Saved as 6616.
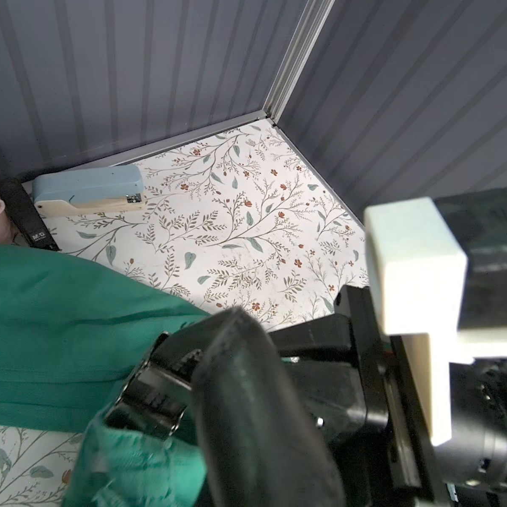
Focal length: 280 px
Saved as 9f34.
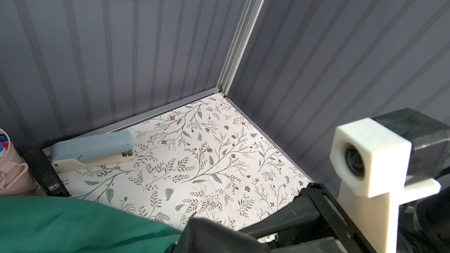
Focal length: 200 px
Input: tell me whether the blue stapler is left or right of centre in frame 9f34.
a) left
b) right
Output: a
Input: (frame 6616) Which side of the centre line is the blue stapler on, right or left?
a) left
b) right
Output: a
